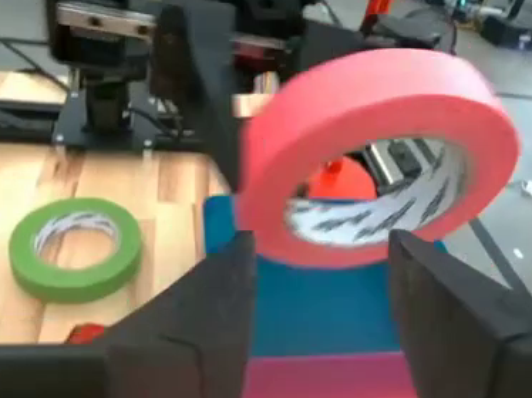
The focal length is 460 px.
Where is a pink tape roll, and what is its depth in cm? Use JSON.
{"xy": [386, 94], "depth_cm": 15.2}
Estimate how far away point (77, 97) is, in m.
0.640
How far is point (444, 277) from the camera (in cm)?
8.0
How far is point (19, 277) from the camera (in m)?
0.417
